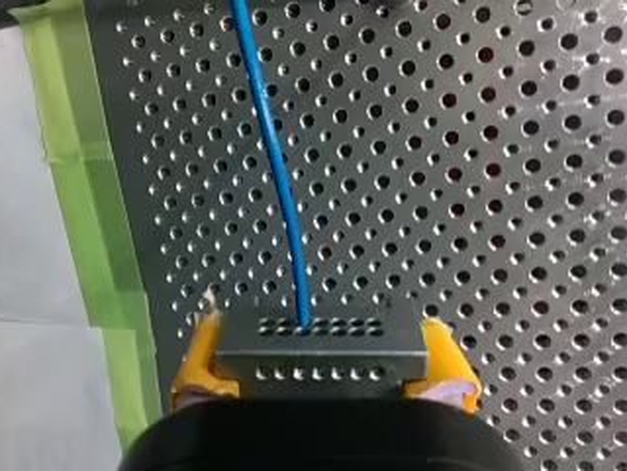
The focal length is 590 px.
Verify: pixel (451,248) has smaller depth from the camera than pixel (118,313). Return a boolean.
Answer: true
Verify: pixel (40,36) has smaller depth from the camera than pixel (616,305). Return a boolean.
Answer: false
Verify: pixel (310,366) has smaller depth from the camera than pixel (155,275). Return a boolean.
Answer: true
